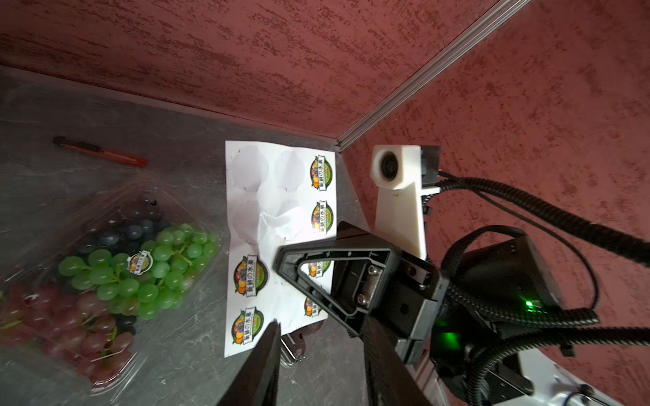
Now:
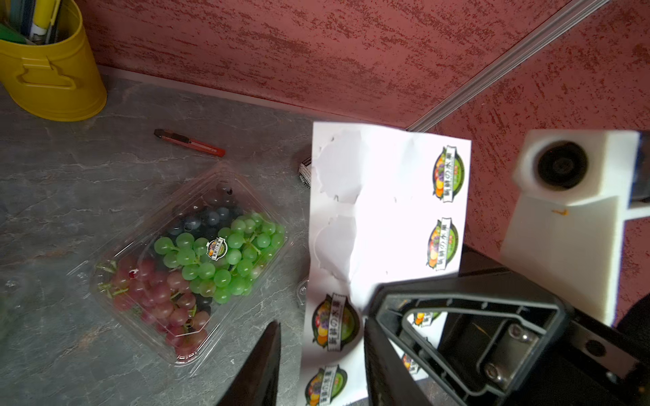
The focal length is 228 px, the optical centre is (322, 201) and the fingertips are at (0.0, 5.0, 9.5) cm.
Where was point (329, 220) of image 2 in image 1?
[240, 203]
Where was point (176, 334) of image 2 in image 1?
[92, 359]
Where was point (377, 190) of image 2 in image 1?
[273, 184]
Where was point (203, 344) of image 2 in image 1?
[126, 365]
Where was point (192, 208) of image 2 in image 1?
[108, 222]
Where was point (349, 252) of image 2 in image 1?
[256, 224]
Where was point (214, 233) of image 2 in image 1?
[137, 247]
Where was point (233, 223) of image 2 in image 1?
[159, 235]
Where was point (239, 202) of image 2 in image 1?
[165, 213]
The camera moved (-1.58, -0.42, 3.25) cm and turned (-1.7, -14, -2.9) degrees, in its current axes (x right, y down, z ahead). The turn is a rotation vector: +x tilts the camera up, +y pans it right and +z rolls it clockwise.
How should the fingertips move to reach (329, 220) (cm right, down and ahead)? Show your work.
Match in image 1: (240, 203)
Lens distortion: small
With the camera's turn undone = (240, 203) rotated by (1.7, 14, 2.9) degrees = (299, 194)
Disparity in x = 299 - 329 = -30 px
Pixels from centre = 299 - 322 = -23 px
Depth = (focal length * move right - pixels from centre * move ahead) / disparity = (228 * (-1.58) - (-23) * 3.25) / (-30) = (-360.24 - (-74.75)) / (-30) = -285.49 / (-30) = 9.5 cm
Right of the camera = (x - centre x) * depth / focal length = (329 - 322) * 9.5 / 228 = 0.3 cm
Down from the camera = (y - centre y) * depth / focal length = (220 - 201) * 9.5 / 228 = 0.8 cm
Offset = (right, down, depth) - fingertips = (0.3, 0.8, 9.5) - (0.0, 5.0, 9.5) = (0.3, -4.2, 0.0) cm
Between the fingers? no
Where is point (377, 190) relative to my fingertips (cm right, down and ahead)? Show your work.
Match in image 1: (273, 184)
Lens distortion: small
With the camera's turn undone = (273, 184) rotated by (1.7, 14, 2.9) degrees = (330, 177)
Disparity in x = 330 - 377 = -47 px
Pixels from centre = 330 - 322 = 8 px
Depth = (focal length * move right - pixels from centre * move ahead) / disparity = (228 * (-1.58) - 8 * 3.25) / (-47) = (-360.24 - 26) / (-47) = -386.24 / (-47) = 8.2 cm
Right of the camera = (x - centre x) * depth / focal length = (377 - 322) * 8.2 / 228 = 2.0 cm
Down from the camera = (y - centre y) * depth / focal length = (190 - 201) * 8.2 / 228 = -0.4 cm
Offset = (right, down, depth) - fingertips = (2.0, -0.4, 8.2) - (0.0, 5.0, 9.5) = (2.0, -5.4, -1.3) cm
Between the fingers? no
